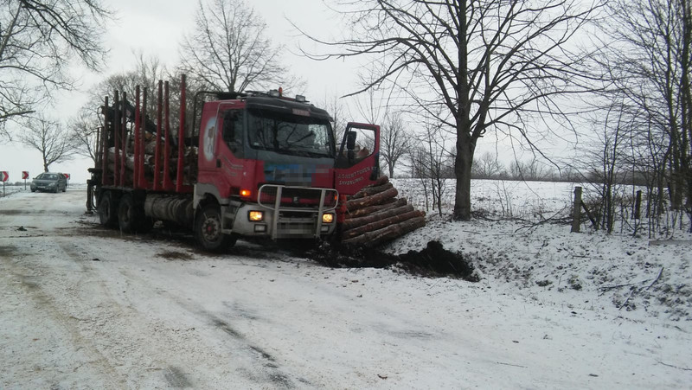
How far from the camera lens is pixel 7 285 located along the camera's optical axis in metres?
5.72

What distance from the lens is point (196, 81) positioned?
26.5m

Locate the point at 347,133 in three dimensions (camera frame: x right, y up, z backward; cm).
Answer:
(3, 123, -873)

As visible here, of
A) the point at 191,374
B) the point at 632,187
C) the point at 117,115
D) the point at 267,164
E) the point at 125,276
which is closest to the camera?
the point at 191,374

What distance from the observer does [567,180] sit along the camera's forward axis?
10742 millimetres

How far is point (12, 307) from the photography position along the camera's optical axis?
190 inches

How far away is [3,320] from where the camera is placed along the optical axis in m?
4.39

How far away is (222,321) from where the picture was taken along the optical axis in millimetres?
4707

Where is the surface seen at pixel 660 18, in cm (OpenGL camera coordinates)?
(901, 506, -1245)

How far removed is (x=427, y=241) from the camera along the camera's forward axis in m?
9.82

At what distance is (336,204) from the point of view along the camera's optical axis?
8.96 metres

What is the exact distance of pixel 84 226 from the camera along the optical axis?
43.4ft

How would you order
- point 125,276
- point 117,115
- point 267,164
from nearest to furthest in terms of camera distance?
point 125,276, point 267,164, point 117,115

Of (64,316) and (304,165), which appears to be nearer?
(64,316)

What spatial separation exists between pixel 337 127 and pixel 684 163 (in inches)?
923

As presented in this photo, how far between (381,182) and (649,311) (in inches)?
286

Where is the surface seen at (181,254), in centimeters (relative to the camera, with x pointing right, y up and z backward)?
(-338, -122, -890)

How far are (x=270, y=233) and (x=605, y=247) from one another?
5.99 metres

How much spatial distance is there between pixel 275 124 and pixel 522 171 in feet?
21.3

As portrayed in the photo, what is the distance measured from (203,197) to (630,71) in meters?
11.3

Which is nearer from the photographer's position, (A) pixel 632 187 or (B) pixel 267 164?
(B) pixel 267 164

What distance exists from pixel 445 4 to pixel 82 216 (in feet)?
49.8

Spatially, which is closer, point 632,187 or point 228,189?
point 228,189
